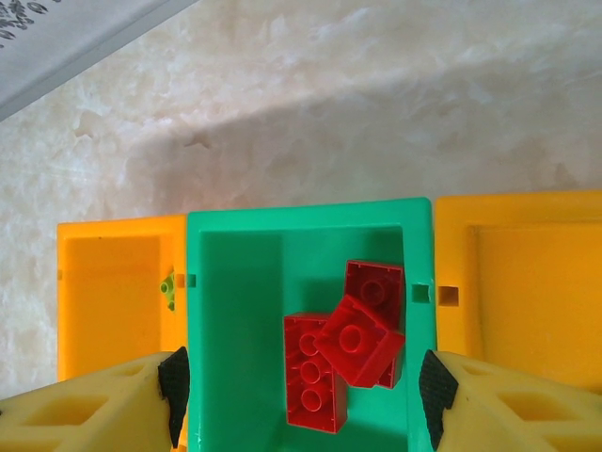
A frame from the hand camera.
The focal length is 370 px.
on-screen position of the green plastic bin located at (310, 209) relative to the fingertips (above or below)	above
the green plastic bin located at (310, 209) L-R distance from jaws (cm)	right: 0.4
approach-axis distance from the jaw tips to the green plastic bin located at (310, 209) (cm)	7.6
